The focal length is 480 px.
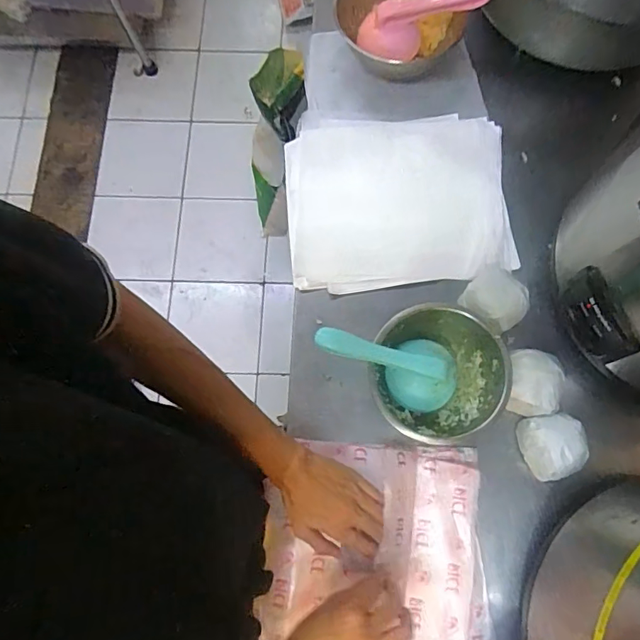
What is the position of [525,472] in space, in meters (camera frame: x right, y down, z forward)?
(0.273, 0.202, 0.599)

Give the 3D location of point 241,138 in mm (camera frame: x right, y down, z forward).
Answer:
(-266, -640, 1793)

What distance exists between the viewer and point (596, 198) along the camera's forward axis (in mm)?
577

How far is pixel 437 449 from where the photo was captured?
0.616 metres

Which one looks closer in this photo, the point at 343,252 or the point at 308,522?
the point at 308,522

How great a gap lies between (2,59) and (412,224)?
188.0 cm

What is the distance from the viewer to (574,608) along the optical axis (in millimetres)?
494

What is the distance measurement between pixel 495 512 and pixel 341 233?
44.7cm

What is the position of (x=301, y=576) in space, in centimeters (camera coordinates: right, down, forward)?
(-2.0, 31.9, 58.3)

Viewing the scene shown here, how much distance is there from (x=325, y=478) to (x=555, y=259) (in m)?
0.434

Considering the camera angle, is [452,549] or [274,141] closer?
[452,549]

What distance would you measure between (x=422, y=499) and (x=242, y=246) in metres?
1.246

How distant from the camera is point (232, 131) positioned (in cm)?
181.4

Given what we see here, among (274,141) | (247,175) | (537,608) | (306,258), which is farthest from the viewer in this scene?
(247,175)

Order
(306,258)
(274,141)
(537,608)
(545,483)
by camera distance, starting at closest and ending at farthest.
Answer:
(537,608) → (545,483) → (306,258) → (274,141)

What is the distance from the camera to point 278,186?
60.18 inches

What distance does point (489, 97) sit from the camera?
2.705 feet

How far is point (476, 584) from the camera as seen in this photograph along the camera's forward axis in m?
0.560

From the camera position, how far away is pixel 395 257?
0.700m

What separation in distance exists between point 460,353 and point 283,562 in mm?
350

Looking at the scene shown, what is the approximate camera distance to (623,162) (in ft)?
1.722

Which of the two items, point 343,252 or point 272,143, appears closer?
point 343,252

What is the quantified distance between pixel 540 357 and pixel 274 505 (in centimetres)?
38.8
